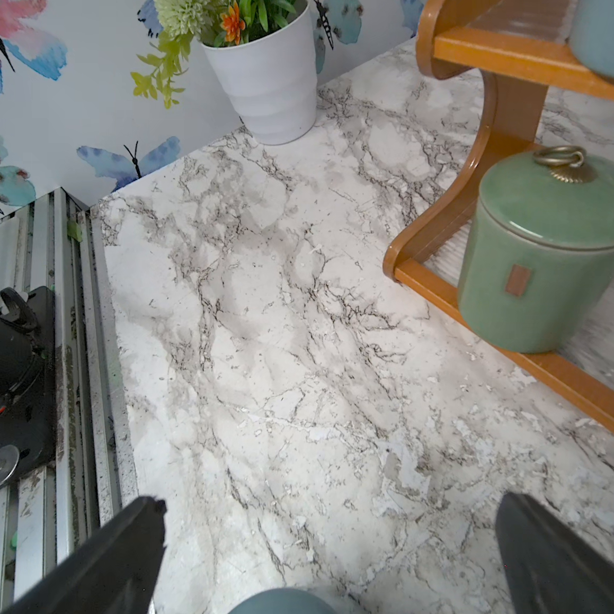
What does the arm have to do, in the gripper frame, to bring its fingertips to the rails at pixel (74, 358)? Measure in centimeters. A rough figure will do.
24 cm left, then 10 cm down, then 22 cm forward

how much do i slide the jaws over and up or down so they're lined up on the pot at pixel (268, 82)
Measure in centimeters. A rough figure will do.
6 cm left, then 13 cm up

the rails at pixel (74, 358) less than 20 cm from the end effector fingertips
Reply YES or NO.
NO

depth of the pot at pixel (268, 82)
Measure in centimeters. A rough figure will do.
roughly 39 cm

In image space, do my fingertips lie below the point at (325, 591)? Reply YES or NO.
NO

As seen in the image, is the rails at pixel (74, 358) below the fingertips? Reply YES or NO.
NO

